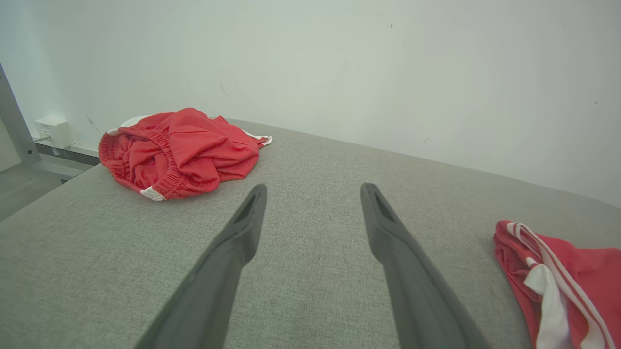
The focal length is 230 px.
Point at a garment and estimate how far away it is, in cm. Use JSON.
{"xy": [171, 153], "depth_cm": 27.7}
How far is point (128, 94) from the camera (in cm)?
65.8
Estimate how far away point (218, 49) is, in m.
0.584
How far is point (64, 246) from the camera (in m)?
0.201
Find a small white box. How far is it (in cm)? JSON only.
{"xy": [52, 125], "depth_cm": 68.4}
